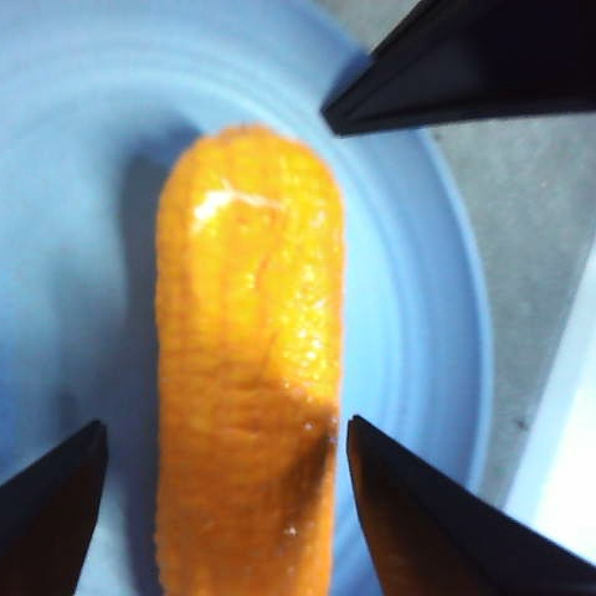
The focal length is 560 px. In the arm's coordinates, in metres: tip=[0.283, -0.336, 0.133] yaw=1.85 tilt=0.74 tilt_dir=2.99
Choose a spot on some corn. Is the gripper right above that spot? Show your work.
Corn: pixel (251, 373)
Where the gripper would land: (231, 434)
Error right in the image ≈ 0.003 m
Error up in the image ≈ 0.013 m
Image right, in the arm's axes = (cos(yaw), sin(yaw)) = (cos(1.85), sin(1.85)) = (-0.276, 0.961)
Image up, in the arm's axes = (-sin(yaw), cos(yaw)) = (-0.961, -0.276)
Move = error right * image right + error up * image up = 0.003 * (-0.276, 0.961) + 0.013 * (-0.961, -0.276) = (-0.013, -0.001) m
Goal = tip + move = (0.283, -0.336) + (-0.013, -0.001) = (0.270, -0.337) m
Length of the move = sqrt((-0.013)^2 + (-0.001)^2) = 0.013 m
Lined up (within 0.02 m)? 0.013 < 0.02, so yes
